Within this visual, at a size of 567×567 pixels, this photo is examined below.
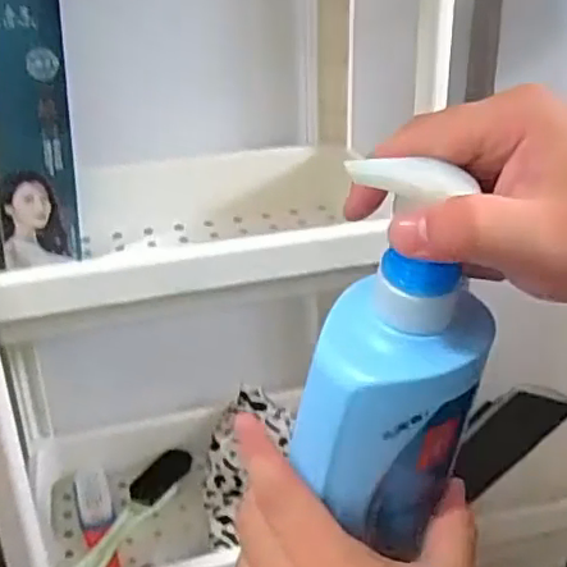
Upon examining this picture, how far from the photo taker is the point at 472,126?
10.68 inches

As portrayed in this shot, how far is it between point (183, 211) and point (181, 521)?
0.329 metres

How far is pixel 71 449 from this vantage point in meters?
0.796

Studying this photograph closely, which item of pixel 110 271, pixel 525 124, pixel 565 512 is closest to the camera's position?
pixel 525 124

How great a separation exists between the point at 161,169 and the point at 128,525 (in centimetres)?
36.6

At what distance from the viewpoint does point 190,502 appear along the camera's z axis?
0.785m

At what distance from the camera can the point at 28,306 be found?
477mm

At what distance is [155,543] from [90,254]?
304 millimetres

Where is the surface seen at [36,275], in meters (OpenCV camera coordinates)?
(-0.164, -0.005, 0.478)

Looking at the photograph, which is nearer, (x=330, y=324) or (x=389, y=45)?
(x=330, y=324)

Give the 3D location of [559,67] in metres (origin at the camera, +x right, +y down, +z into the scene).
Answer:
(0.299, -0.233, 0.754)

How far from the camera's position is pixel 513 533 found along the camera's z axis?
3.378 feet

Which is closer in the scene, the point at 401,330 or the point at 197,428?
the point at 401,330

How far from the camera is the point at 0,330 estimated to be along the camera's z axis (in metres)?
0.491

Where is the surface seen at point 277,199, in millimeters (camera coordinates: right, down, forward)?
(-6, -86, 720)

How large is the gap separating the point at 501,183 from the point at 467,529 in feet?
0.551

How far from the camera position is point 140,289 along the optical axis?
0.497 m

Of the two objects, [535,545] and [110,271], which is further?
[535,545]

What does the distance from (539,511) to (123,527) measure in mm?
603

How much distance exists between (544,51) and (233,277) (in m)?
0.463

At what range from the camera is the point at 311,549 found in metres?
0.305

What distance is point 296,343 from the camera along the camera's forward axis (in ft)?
2.817

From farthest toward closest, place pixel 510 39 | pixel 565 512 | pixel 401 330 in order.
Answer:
pixel 565 512
pixel 510 39
pixel 401 330
